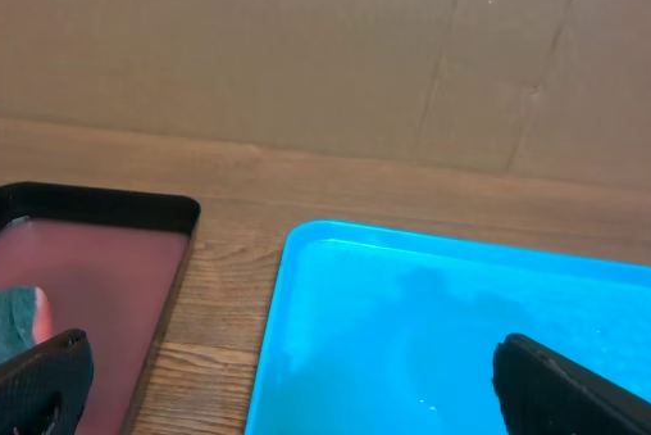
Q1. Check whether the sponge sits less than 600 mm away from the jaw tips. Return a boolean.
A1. True

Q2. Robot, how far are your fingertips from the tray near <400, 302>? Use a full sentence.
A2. The gap between the jaw tips and the tray near <400, 302> is about 277 mm.

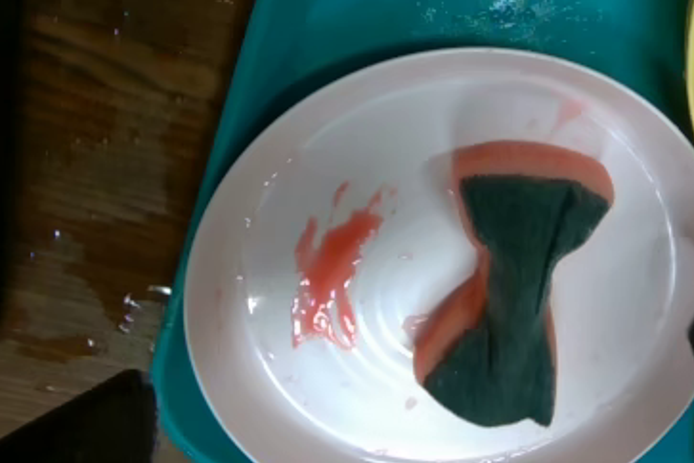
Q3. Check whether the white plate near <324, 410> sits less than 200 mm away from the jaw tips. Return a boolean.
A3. True

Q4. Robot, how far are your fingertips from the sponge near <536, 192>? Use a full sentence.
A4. The gap between the jaw tips and the sponge is about 100 mm.

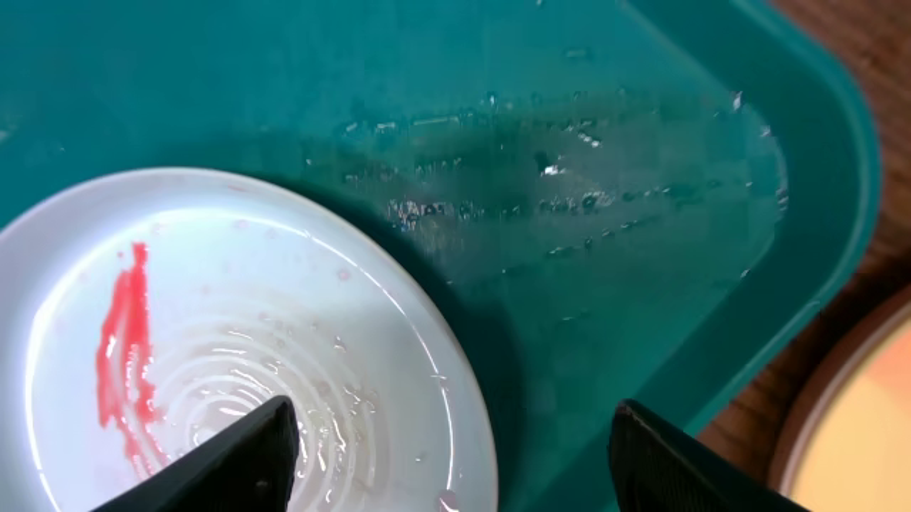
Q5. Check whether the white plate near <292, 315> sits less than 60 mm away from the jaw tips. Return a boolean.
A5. False

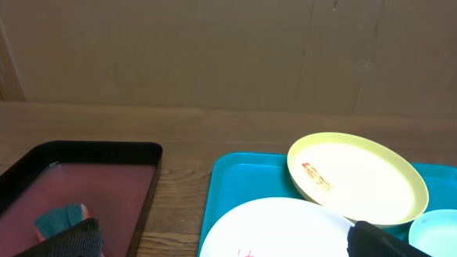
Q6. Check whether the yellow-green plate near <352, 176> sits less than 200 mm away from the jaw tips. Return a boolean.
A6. False

